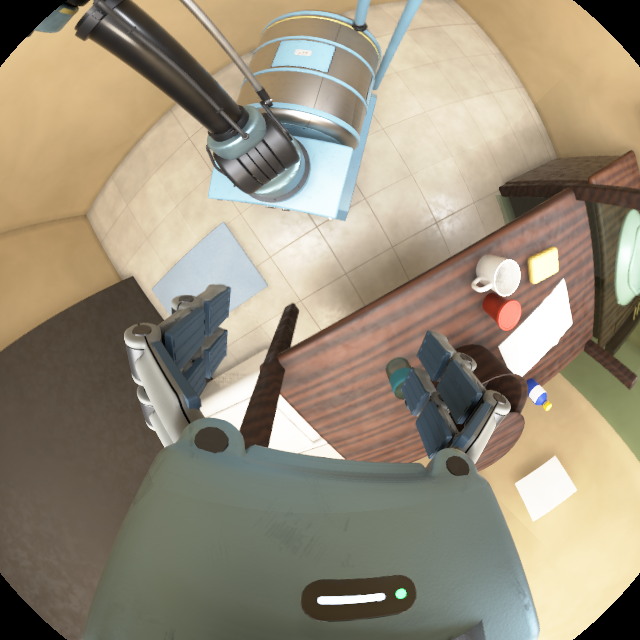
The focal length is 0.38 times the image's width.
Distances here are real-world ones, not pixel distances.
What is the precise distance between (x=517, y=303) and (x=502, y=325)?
66mm

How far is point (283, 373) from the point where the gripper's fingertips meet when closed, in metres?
0.488

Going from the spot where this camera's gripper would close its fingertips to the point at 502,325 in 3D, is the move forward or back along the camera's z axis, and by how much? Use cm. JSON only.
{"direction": "forward", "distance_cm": 32.7}

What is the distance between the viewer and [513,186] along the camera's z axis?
67.3 cm

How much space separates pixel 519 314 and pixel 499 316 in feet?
0.233

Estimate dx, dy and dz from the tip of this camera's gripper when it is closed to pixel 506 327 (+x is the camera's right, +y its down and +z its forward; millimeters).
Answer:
(450, 4, 329)

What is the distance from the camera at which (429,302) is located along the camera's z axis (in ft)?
1.806

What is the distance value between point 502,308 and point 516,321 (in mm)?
72

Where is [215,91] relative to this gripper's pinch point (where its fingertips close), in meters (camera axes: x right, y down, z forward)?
(-0.153, -0.343, 0.073)

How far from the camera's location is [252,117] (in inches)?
11.83

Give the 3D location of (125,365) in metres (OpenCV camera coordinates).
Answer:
(-1.049, 0.245, 1.022)

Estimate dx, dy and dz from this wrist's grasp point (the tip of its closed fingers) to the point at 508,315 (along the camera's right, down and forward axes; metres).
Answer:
(0.445, -0.025, 0.317)

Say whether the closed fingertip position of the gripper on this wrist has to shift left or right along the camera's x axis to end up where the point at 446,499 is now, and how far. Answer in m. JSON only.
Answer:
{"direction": "right", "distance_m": 0.025}

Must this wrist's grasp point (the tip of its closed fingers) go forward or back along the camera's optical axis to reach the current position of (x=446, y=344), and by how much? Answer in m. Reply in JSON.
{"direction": "back", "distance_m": 0.022}

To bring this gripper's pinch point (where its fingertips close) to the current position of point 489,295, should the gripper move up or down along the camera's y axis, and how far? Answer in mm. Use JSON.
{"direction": "up", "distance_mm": 77}

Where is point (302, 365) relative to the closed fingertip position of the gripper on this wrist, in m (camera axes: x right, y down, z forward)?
(-0.048, 0.103, 0.477)

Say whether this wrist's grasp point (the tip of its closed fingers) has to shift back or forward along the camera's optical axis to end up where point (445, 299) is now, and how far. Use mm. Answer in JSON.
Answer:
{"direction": "forward", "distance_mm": 398}

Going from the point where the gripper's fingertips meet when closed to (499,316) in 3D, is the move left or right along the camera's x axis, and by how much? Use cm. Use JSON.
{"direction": "right", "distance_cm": 41.3}

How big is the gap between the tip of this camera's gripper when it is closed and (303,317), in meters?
1.299

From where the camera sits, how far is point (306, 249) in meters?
1.282
